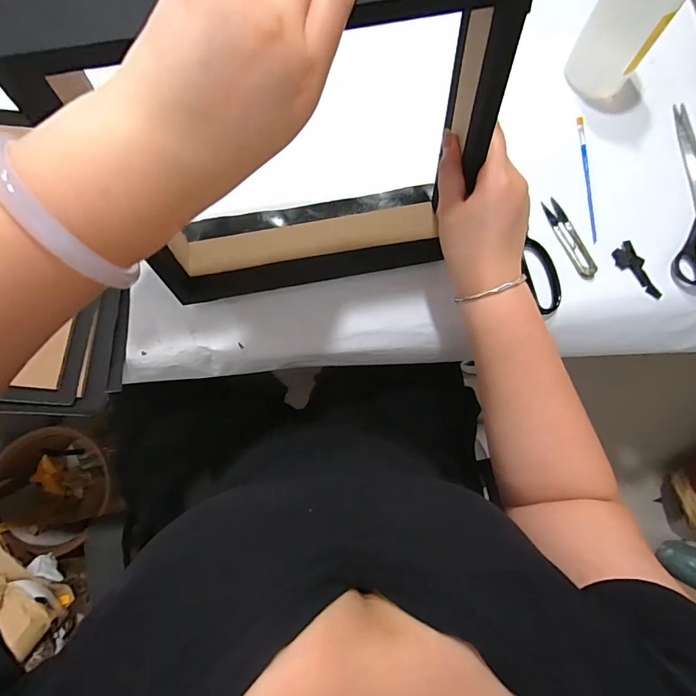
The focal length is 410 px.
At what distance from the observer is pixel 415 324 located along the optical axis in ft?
1.506

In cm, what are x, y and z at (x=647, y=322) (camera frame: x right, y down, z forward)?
(34.2, -2.9, 46.8)

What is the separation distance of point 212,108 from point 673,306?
0.501 meters

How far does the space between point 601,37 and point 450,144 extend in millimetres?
274

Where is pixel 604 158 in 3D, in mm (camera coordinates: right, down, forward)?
(301, -222, 488)

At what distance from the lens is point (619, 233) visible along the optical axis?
46.9 cm

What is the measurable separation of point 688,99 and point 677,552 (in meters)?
0.978

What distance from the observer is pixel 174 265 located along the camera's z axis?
417 mm

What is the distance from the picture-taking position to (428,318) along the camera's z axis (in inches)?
17.85

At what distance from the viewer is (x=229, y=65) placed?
0.194m

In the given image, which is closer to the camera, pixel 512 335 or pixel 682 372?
pixel 512 335

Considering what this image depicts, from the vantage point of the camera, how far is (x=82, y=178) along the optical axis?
184 millimetres

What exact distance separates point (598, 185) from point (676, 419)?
96.7 centimetres

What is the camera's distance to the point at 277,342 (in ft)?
1.491

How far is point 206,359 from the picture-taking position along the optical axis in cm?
45.9

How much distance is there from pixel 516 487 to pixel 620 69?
483 millimetres

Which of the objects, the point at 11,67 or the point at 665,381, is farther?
the point at 665,381

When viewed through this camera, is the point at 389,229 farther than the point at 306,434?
No

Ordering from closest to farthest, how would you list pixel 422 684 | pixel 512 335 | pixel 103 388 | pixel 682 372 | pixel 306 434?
pixel 422 684 < pixel 512 335 < pixel 103 388 < pixel 306 434 < pixel 682 372

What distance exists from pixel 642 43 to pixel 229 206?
18.97 inches

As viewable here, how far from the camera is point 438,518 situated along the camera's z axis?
310mm

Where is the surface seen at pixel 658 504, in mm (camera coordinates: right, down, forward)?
(819, 414, 1070)

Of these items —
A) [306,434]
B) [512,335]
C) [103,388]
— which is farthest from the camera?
[306,434]
